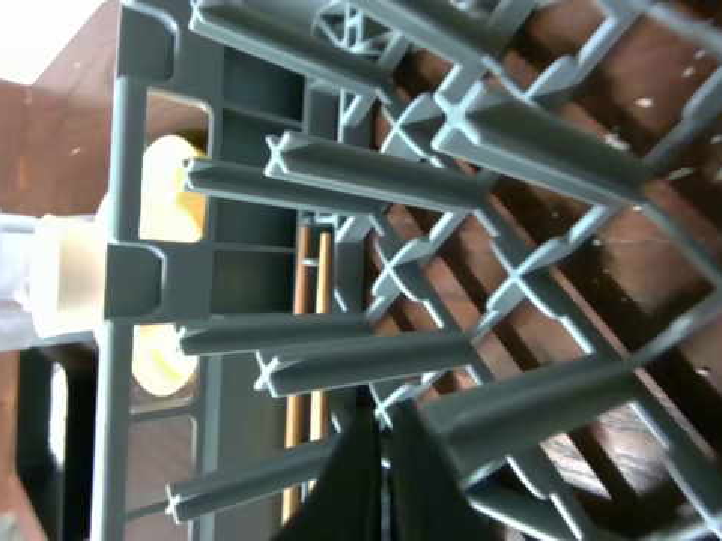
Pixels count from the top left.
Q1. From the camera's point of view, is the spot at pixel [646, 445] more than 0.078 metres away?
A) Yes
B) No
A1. A)

